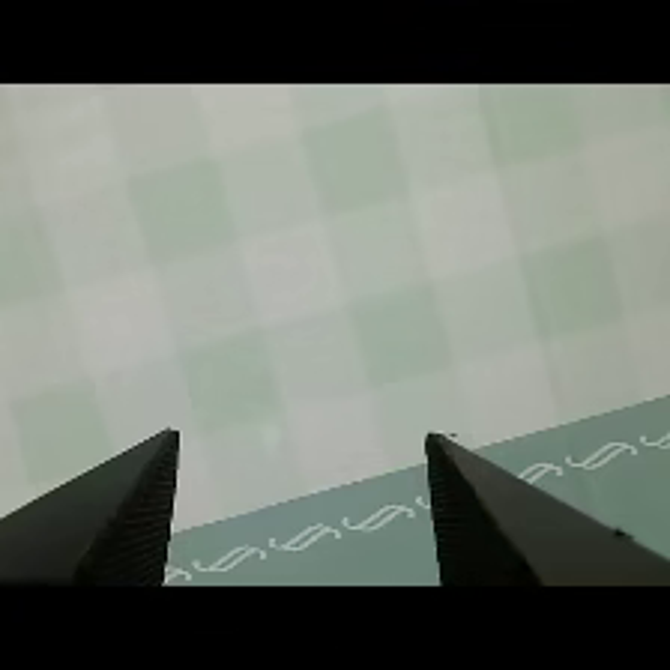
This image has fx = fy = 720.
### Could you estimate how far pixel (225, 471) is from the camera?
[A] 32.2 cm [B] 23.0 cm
A

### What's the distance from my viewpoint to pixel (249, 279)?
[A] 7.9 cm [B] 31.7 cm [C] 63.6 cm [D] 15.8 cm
B

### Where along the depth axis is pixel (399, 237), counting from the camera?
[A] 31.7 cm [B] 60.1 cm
A

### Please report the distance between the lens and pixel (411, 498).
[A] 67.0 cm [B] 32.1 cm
B

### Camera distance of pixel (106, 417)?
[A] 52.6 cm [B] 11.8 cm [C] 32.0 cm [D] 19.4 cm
C

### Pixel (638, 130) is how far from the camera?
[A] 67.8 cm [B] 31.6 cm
B

